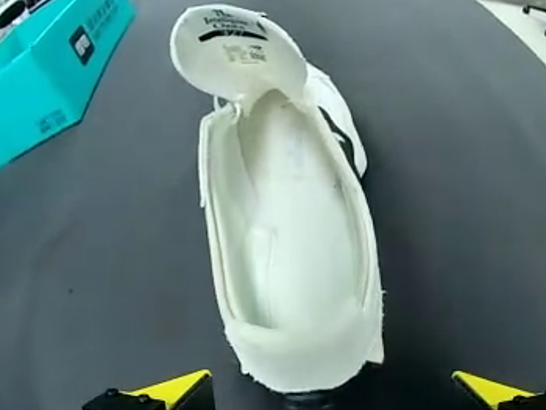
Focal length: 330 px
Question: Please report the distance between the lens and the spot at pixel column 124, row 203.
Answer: I'd estimate 11.7 inches.

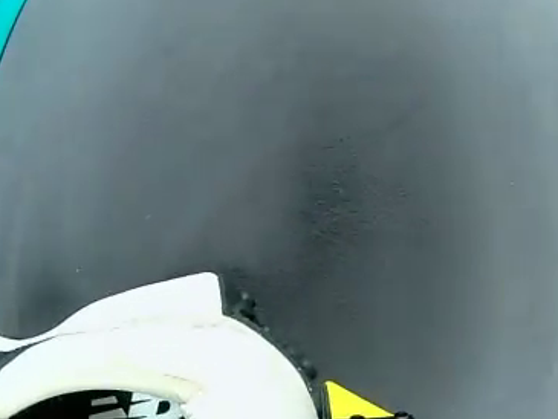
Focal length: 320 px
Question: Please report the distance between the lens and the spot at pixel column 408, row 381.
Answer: I'd estimate 6.7 inches.

